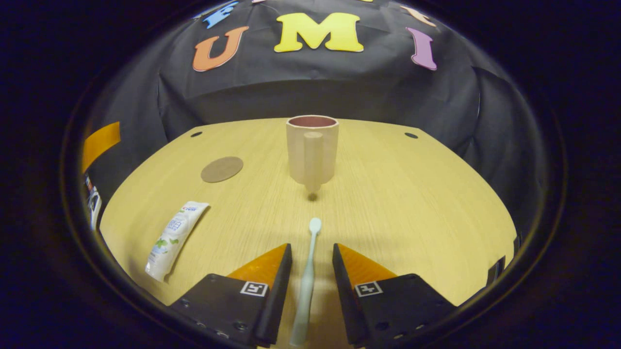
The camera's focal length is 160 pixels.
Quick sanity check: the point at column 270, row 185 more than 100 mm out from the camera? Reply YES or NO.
YES
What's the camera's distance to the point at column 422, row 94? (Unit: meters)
I'd say 0.436 m.
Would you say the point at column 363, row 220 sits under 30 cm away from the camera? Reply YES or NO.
YES
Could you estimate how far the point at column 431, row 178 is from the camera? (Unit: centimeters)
It's 25.7 cm away.
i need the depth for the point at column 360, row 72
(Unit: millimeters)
I'd estimate 429 mm.
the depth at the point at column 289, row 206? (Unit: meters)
About 0.201 m from the camera.
